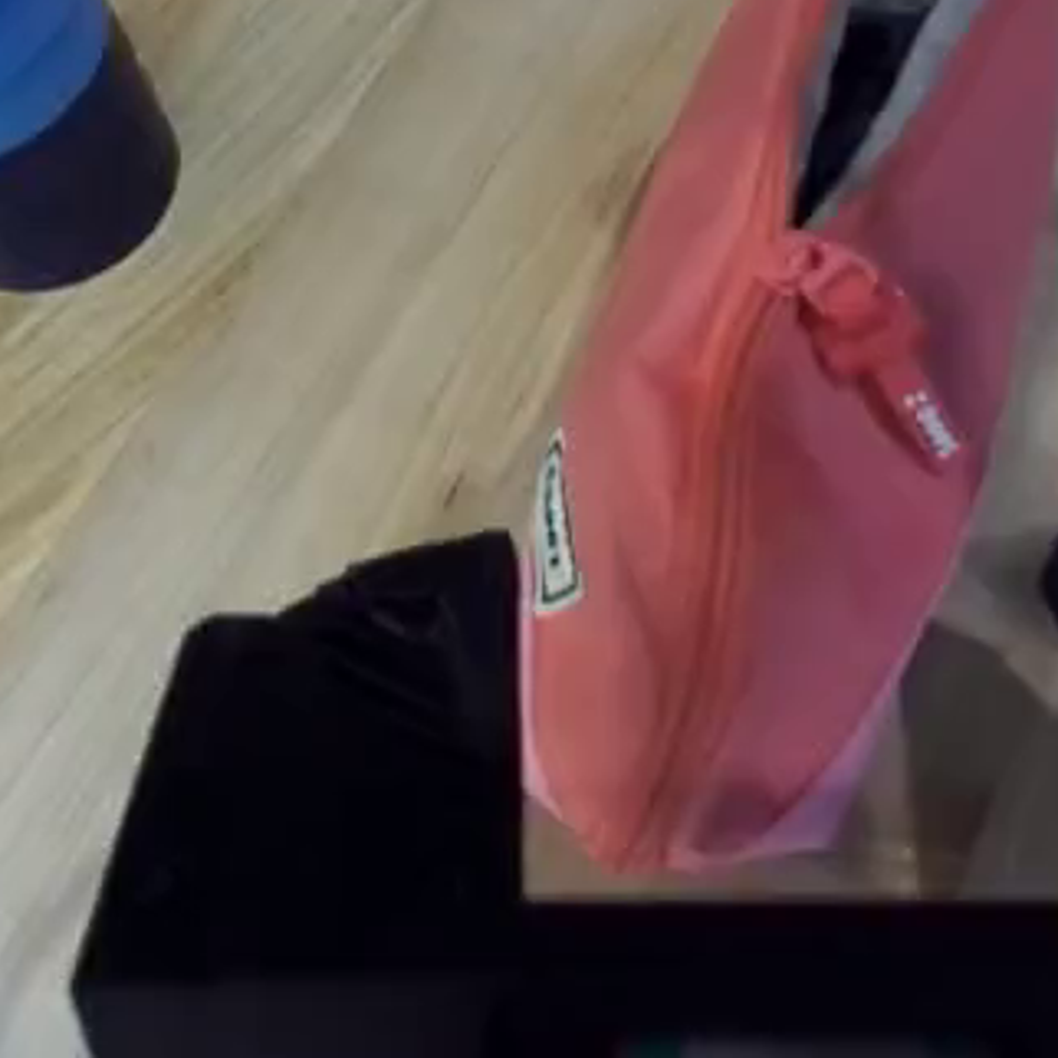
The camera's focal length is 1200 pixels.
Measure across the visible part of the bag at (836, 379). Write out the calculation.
True span ≈ 7.5 cm
Edge pixels: (604, 302), (991, 431)
Span in the image = √((991 - 604)² + (431 - 302)²) = 408 px
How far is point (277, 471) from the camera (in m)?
0.306
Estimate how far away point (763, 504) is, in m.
0.196
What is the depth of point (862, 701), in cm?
21.4
